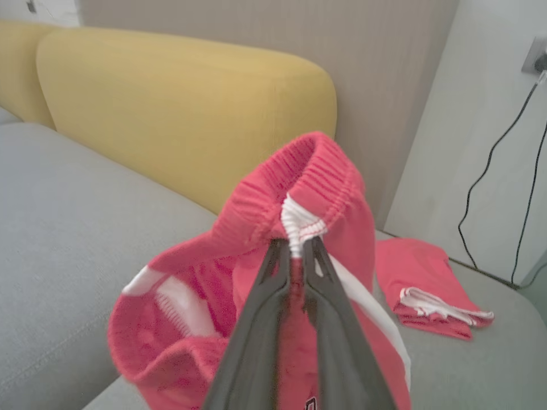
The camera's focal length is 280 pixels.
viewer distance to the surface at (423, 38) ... 22 in
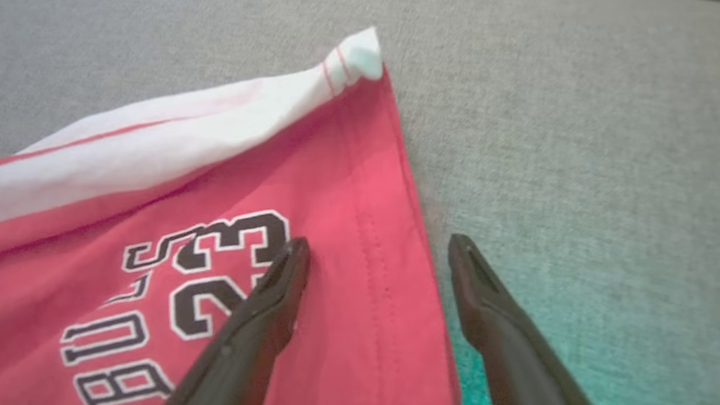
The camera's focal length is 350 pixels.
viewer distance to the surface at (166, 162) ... 4 in
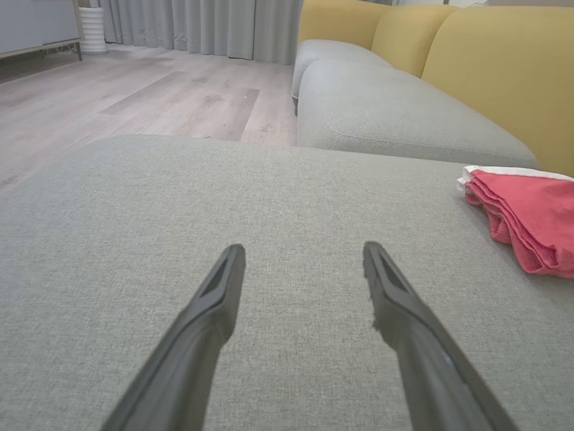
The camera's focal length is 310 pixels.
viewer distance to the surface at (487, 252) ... 11 in
